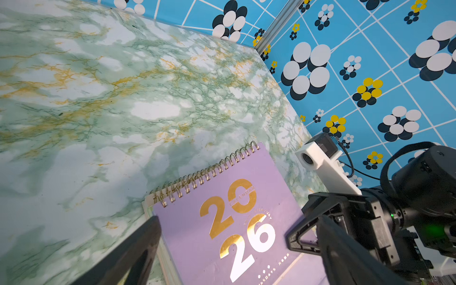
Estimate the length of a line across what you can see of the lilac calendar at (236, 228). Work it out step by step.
Physical size: about 15.2 cm
Opposite edges: (173, 264), (293, 196)
Size in the image = sqrt((293 - 173)^2 + (264 - 196)^2) = 138 px
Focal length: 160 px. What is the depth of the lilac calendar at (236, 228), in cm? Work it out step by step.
Distance = focal length * physical size / size in the image = 160 * 15.2 / 138 = 17.6 cm
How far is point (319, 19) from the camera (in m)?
0.65
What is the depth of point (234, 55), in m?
0.59
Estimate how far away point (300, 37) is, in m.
0.71
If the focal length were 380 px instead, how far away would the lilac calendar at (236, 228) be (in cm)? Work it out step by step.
Distance = focal length * physical size / size in the image = 380 * 15.2 / 138 = 41.9 cm
